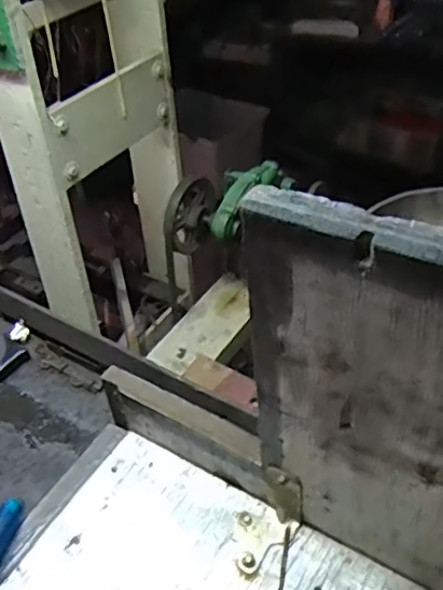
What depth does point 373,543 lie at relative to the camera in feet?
2.056

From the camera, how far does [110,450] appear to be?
77.2 cm

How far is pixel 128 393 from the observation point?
731mm

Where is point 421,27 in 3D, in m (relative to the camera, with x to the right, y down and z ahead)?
(0.741, -0.990, 2.236)

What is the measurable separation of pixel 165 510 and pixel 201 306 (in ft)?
1.501

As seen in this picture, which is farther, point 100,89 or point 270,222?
point 100,89

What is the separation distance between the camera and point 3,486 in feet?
2.552

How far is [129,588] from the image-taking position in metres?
0.651

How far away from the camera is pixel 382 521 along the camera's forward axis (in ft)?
1.962

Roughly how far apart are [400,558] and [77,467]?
37.4 centimetres

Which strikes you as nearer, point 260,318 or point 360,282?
point 360,282

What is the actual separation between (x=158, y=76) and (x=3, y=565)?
76.1 centimetres

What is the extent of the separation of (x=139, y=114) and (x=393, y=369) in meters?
0.693

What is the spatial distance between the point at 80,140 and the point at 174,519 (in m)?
0.533

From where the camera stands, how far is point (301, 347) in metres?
0.502

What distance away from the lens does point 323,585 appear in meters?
0.638

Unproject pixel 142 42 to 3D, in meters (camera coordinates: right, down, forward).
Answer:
(-0.136, -0.437, 1.018)

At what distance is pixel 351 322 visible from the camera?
1.476ft

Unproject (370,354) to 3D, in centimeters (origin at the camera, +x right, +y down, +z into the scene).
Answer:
(10.6, 4.2, 46.0)

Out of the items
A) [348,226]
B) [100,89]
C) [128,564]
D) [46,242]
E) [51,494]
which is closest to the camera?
[348,226]

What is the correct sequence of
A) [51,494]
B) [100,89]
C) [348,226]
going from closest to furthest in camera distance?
1. [348,226]
2. [51,494]
3. [100,89]

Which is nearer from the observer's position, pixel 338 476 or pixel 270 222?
pixel 270 222

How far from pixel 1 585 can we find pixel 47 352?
13.71 inches
